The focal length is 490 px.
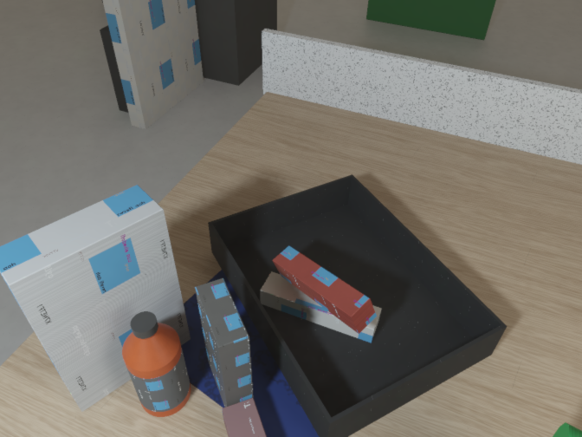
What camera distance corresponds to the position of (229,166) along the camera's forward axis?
3.571ft

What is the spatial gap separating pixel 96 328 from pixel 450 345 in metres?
0.515

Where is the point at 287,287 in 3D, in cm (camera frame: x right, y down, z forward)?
(-0.5, 11.1, 78.9)

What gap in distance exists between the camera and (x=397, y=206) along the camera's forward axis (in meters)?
1.000

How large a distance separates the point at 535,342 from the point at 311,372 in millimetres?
360

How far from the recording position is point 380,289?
2.742ft

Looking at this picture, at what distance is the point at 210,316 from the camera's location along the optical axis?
578 mm

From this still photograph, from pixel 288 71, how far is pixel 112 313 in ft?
2.838

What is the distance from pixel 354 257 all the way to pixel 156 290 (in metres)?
0.385

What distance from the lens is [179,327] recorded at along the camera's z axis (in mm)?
720

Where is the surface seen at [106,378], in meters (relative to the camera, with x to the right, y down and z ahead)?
(-0.250, 0.217, 0.667)

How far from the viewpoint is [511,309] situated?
813mm

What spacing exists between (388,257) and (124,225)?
1.651ft

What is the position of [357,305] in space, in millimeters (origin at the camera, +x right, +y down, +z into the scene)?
(89, 117, 657)

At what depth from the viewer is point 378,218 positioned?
0.910 m

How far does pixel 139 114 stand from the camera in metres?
2.269

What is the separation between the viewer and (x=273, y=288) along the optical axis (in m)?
0.787

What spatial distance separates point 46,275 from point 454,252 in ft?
2.248
